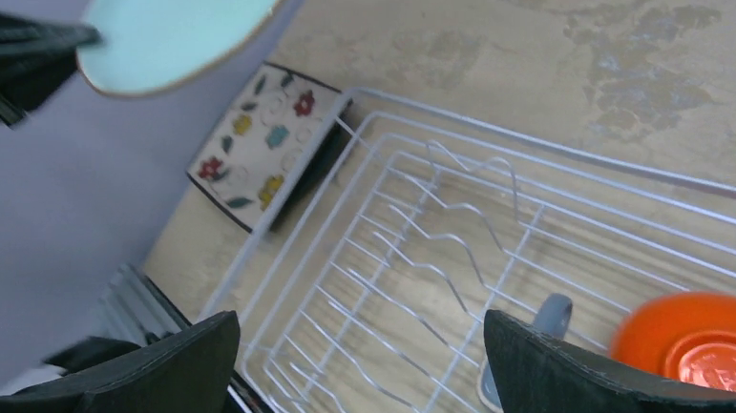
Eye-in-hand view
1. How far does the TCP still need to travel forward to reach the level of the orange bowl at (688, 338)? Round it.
Estimated 3 centimeters.
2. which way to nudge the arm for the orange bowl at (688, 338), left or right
For the orange bowl at (688, 338), it's right.
